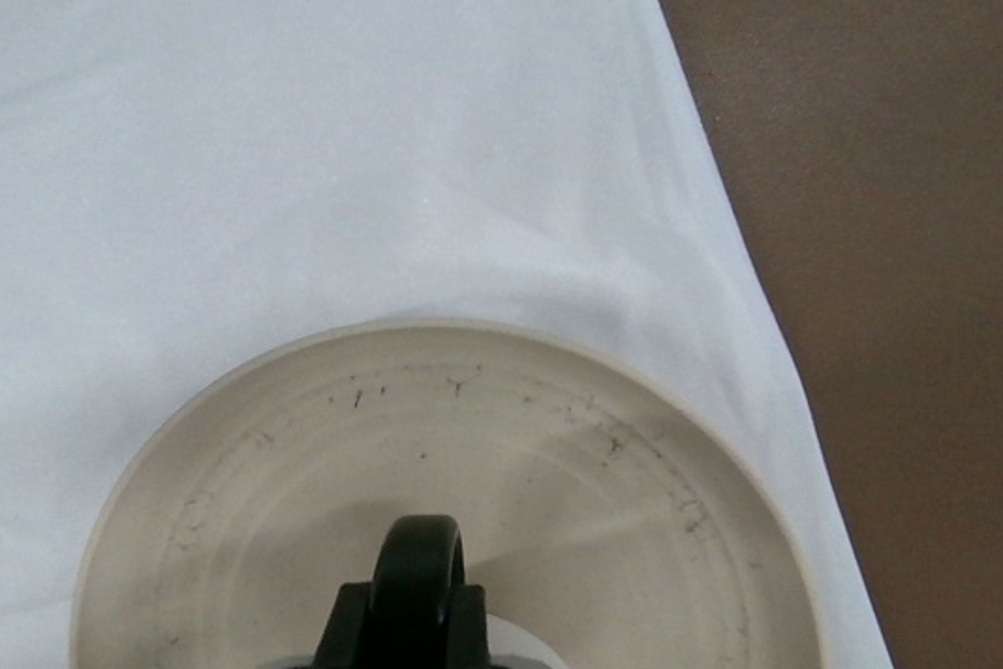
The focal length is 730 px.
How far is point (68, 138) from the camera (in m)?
0.230
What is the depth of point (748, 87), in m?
0.211
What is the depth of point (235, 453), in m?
0.232
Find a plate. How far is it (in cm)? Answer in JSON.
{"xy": [624, 540], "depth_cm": 22.6}
